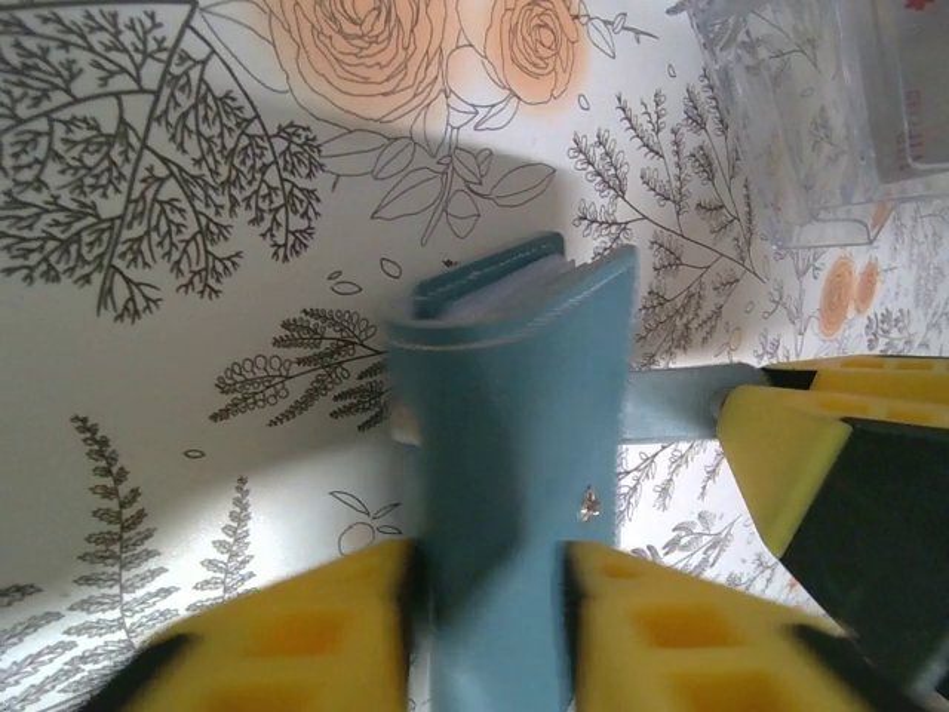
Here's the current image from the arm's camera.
- I'd like to know the vertical offset, gripper frame, from my fingers' line to the card holder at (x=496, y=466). [mm] Just the number. Count up as positive.
= +24
